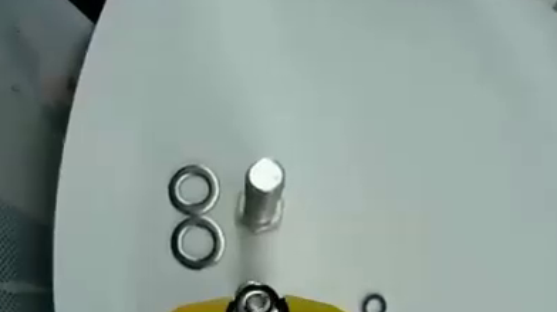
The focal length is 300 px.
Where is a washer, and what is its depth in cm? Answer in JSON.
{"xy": [189, 172], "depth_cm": 21.5}
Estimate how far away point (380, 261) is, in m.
0.19
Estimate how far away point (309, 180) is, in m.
0.21
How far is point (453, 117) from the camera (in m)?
0.24
